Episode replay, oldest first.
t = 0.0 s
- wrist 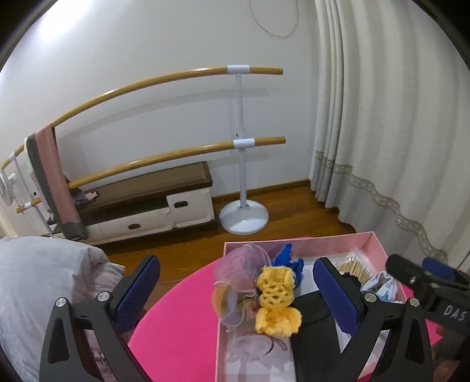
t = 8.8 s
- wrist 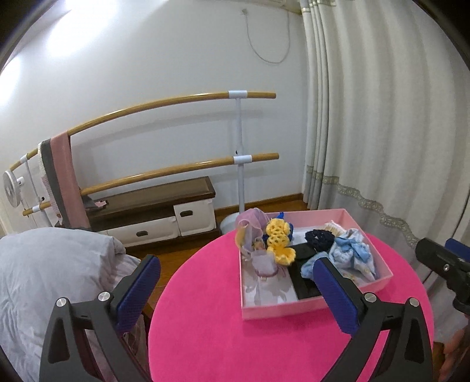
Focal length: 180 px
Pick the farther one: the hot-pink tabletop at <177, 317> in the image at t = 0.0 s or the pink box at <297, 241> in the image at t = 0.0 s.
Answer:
The pink box
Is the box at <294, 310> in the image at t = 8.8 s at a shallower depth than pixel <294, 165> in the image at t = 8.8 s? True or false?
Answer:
True
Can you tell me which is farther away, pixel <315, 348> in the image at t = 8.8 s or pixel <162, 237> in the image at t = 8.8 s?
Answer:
Pixel <162, 237> in the image at t = 8.8 s
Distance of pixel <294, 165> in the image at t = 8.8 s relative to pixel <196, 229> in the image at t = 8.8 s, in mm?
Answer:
1162 mm
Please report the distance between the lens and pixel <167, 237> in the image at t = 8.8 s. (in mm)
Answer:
1349 mm
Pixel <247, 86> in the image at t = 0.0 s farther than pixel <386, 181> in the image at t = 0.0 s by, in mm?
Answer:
277 mm
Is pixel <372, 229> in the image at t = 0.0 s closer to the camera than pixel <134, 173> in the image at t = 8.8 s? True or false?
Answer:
True
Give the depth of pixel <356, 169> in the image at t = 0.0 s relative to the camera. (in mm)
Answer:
993 mm
